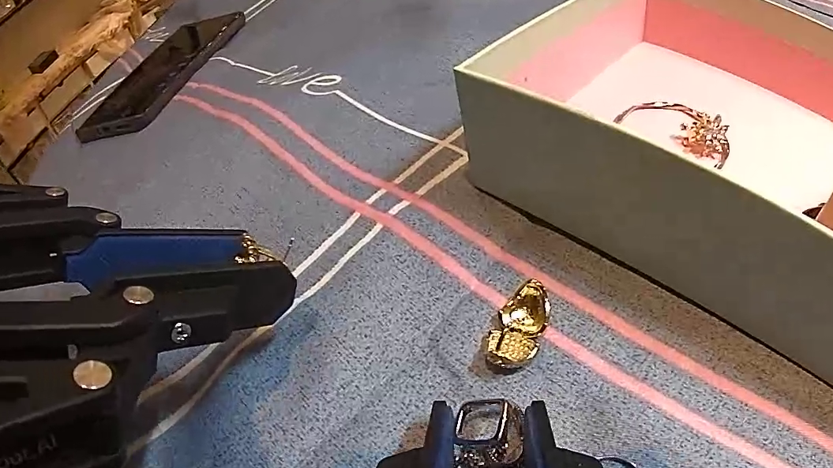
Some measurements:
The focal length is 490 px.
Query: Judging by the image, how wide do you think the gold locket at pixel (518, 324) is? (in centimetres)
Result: 1.5
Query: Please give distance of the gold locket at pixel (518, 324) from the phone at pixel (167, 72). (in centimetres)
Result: 31.7
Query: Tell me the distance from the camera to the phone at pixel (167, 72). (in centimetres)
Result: 26.8
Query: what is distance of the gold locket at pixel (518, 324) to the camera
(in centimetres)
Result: 14.1
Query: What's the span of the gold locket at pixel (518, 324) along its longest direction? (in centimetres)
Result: 2.9
